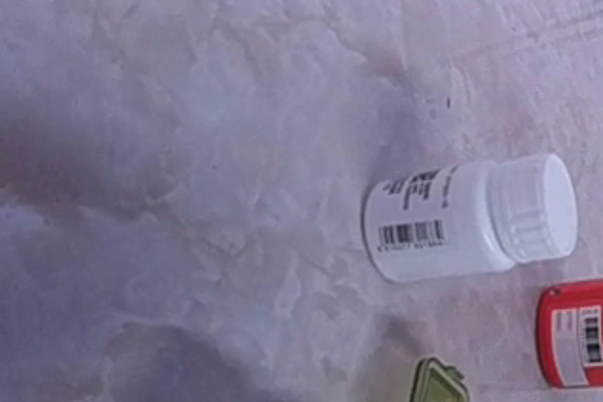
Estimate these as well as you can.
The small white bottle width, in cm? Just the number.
3.1
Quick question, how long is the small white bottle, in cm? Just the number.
6.2
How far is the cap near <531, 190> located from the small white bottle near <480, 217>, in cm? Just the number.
1.6
